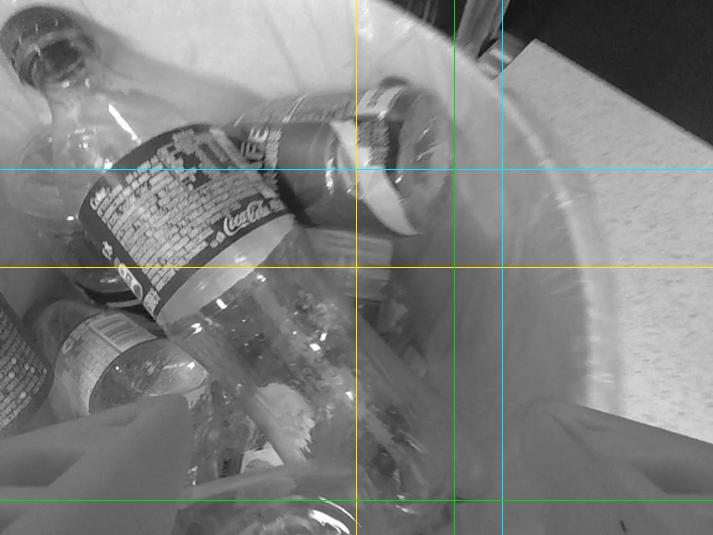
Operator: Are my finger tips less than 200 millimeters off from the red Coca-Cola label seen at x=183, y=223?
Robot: Yes.
